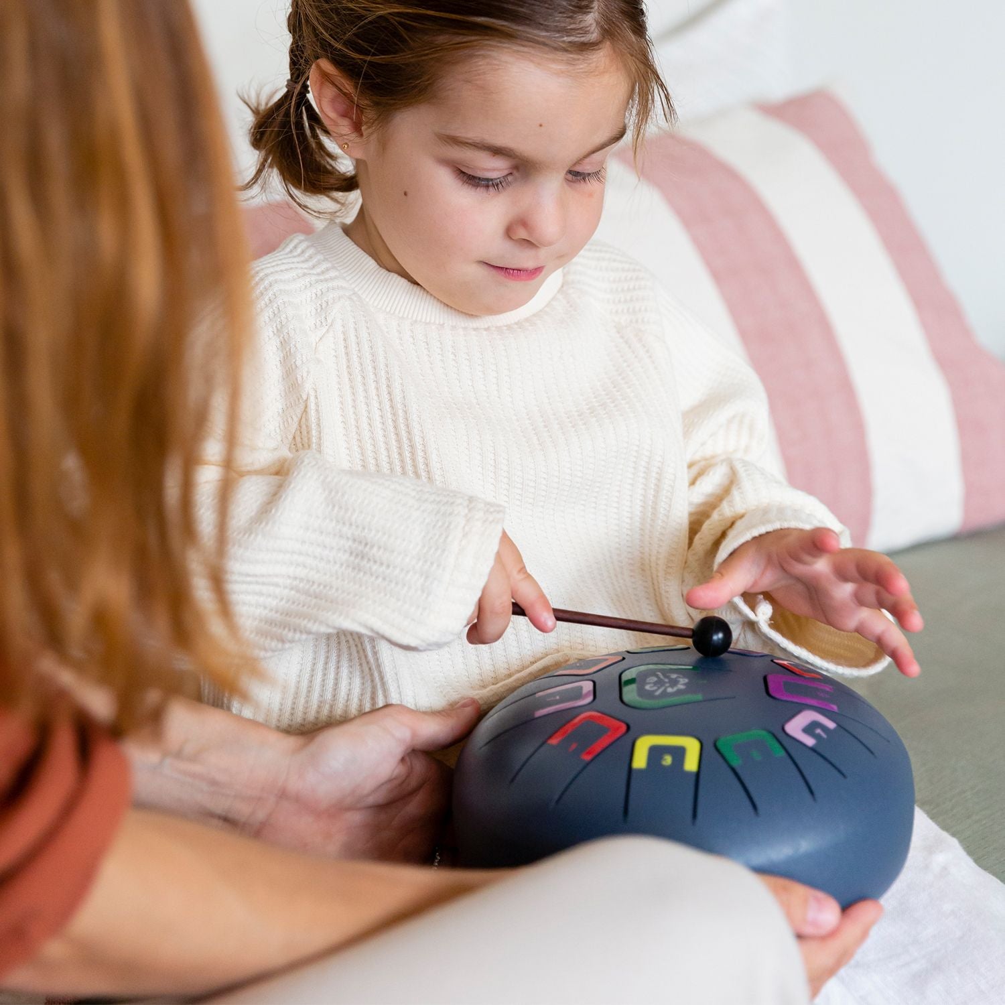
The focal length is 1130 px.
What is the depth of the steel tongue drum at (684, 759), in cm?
68.6
